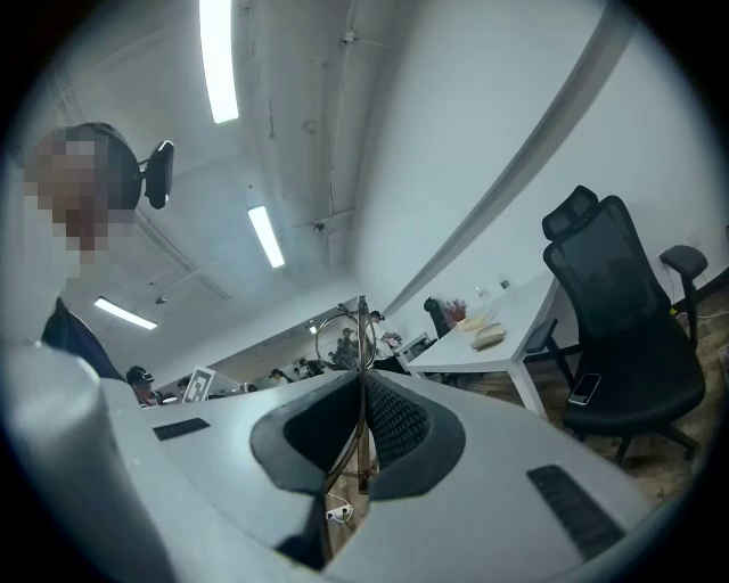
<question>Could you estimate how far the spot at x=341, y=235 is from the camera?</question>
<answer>10.6ft</answer>
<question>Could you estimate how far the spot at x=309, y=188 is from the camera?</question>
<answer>7.3ft</answer>
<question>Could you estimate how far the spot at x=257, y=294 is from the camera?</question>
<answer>11.3ft</answer>
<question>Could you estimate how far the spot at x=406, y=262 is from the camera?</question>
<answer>7.2ft</answer>
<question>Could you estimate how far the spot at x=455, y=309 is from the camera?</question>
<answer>4.2ft</answer>
